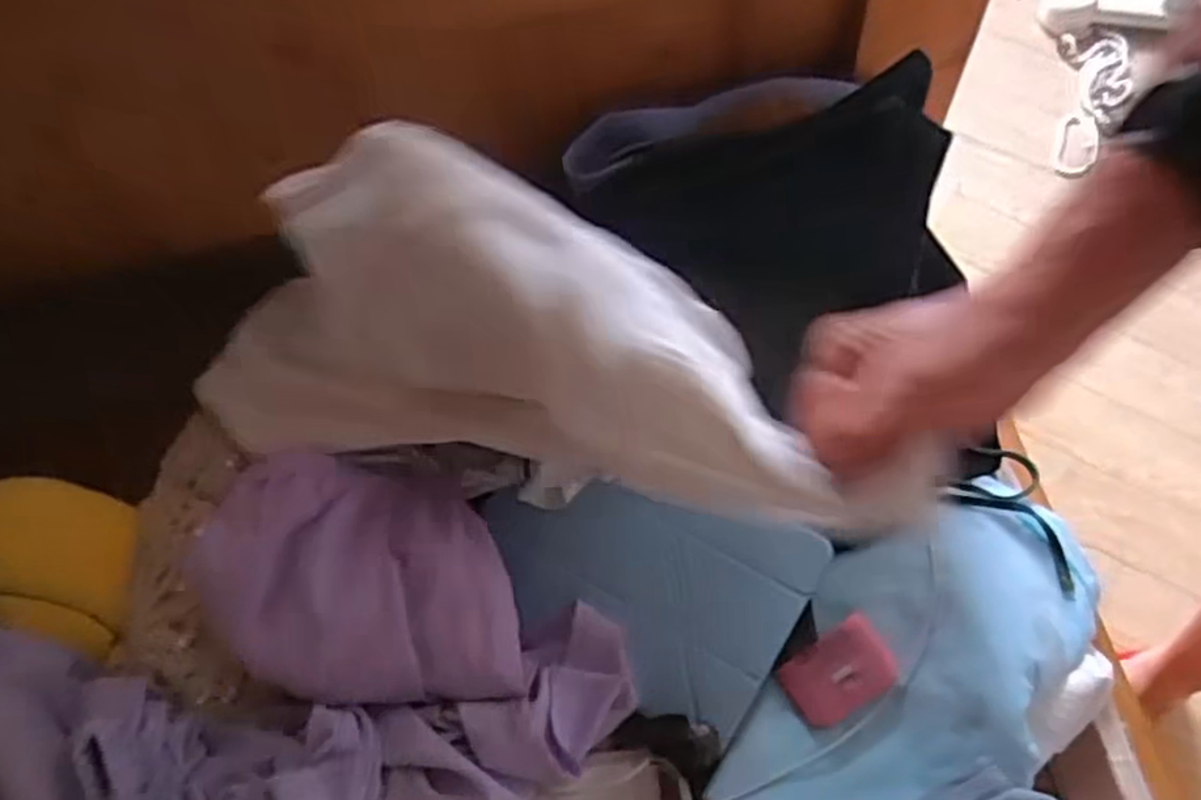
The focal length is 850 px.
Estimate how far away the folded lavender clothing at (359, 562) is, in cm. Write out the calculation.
Edges: (191, 577), (509, 577)
Real span ~ 21.8 cm
Apparent span = 509 - 191 = 318 px
Depth = focal length * real span / apparent span = 850 * 21.8 / 318 = 58.3 cm
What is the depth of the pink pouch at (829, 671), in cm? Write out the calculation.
Edges: (792, 705), (885, 642)
Real span ~ 8.0 cm
Apparent span = sqrt((885 - 792)**2 + (705 - 642)**2) = 112 px
Depth = focal length * real span / apparent span = 850 * 8.0 / 112 = 60.7 cm
